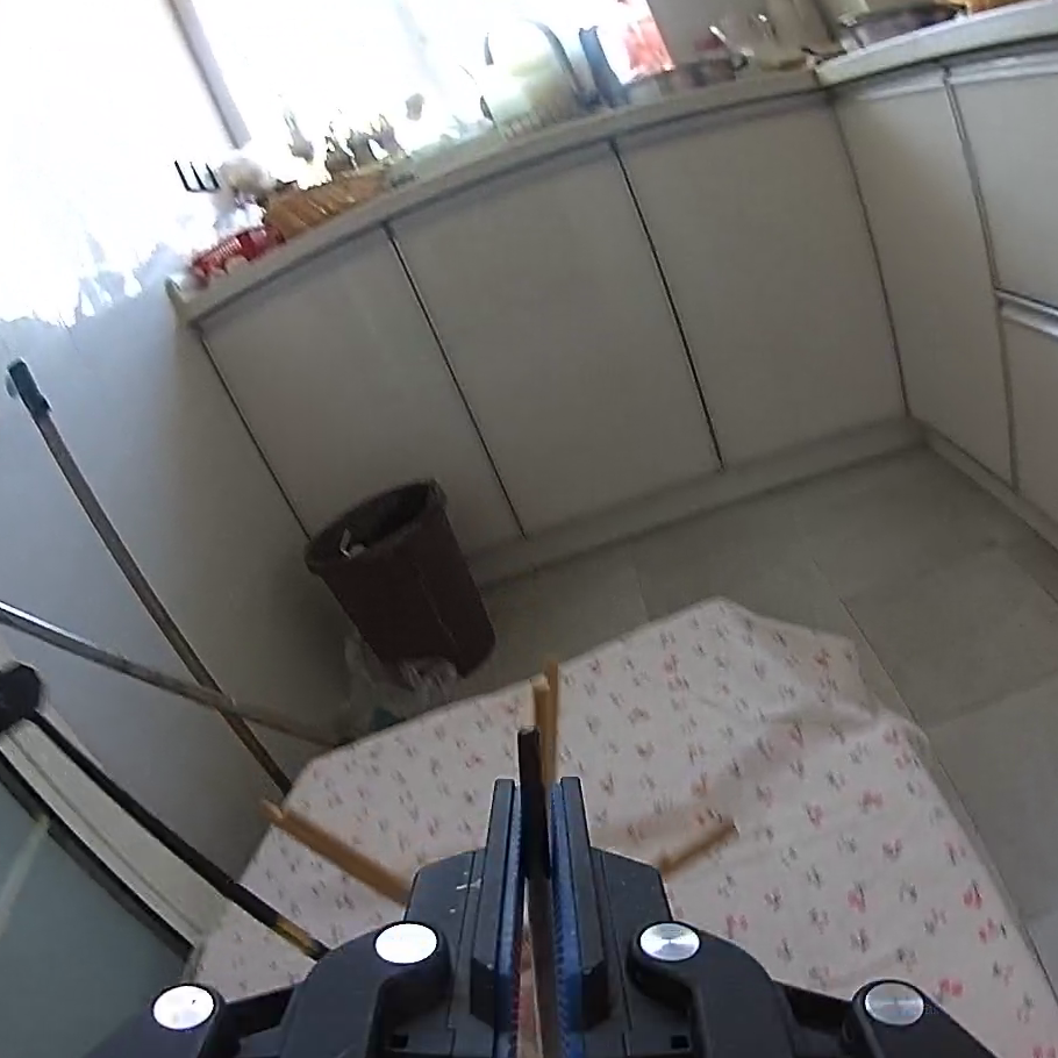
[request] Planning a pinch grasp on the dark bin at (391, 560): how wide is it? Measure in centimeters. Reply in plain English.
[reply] About 22.2 cm across.
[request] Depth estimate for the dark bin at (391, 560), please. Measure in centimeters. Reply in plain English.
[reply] It's about 109.1 cm away.
